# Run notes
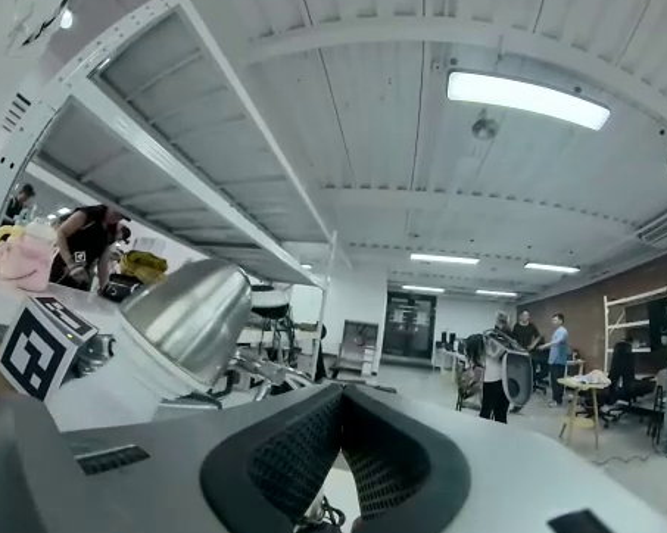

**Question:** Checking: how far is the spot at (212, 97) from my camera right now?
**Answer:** approximately 67 cm

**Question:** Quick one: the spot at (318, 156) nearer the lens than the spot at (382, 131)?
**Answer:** nope

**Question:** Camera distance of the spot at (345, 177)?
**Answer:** approximately 258 cm

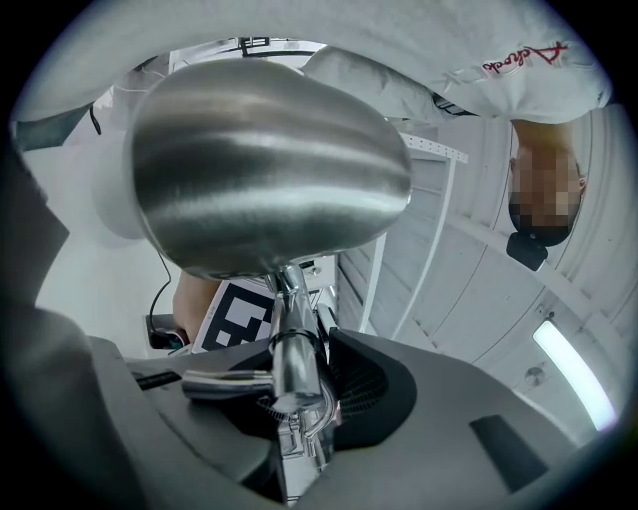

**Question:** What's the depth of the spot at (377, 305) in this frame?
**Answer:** approximately 152 cm

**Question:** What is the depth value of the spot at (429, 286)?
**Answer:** approximately 188 cm

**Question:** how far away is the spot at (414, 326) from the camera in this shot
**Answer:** approximately 215 cm

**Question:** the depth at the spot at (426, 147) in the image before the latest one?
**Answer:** approximately 189 cm

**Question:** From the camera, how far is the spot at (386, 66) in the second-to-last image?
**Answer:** approximately 123 cm

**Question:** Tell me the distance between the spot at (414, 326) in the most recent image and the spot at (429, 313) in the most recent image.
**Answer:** approximately 41 cm

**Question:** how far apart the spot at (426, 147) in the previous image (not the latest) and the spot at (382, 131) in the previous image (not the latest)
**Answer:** approximately 46 cm

